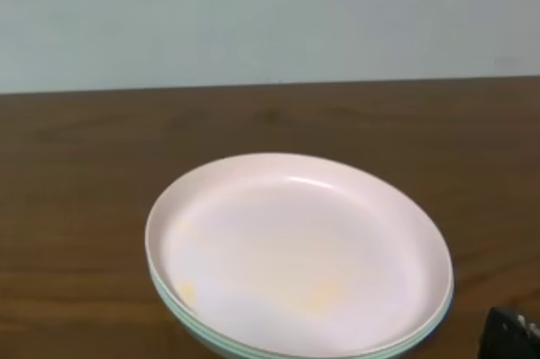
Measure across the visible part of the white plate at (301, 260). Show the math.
Actual span: about 17.8 cm
Opposite edges: (149, 257), (448, 257)
Apparent span = 448 - 149 = 299 px
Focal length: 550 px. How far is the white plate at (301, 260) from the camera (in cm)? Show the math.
Depth = focal length * actual span / apparent span = 550 * 17.8 / 299 = 32.7 cm
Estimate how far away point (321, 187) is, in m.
0.40
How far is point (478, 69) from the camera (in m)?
0.62
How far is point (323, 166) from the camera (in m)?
0.40
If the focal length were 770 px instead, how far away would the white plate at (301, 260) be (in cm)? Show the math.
Depth = focal length * actual span / apparent span = 770 * 17.8 / 299 = 45.8 cm
